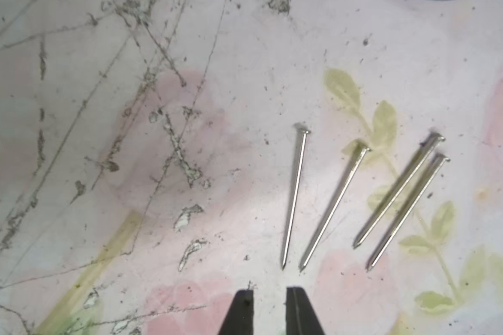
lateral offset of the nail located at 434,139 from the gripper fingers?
89 mm to the right
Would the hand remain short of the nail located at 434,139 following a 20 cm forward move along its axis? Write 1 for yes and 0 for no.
0
